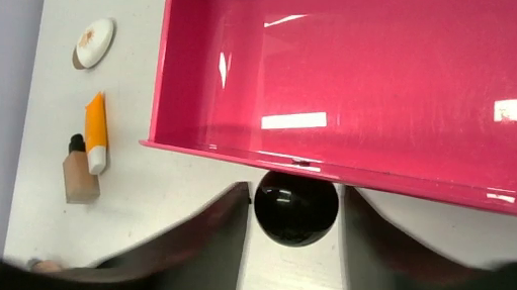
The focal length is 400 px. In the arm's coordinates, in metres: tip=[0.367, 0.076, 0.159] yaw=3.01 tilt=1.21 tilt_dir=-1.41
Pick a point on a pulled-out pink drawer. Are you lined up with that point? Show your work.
Pulled-out pink drawer: pixel (393, 51)
Spot straight below the gripper: (295, 192)
Gap right in the picture ≈ 0.036 m
Gap up in the picture ≈ 0.052 m
Picture right, in the arm's axes = (cos(yaw), sin(yaw)) = (cos(3.01), sin(3.01)) = (-0.991, 0.131)
Picture up, in the arm's axes = (-sin(yaw), cos(yaw)) = (-0.131, -0.991)
Move = gap right · picture right + gap up · picture up = 0.036 · (-0.991, 0.131) + 0.052 · (-0.131, -0.991) = (-0.042, -0.047) m
New position = tip + move = (0.367, 0.076) + (-0.042, -0.047) = (0.325, 0.029) m
Distance to move = √((-0.042)² + (-0.047)²) = 0.063 m
Lined up (within 0.02 m)? 0.063 ≥ 0.02, so no
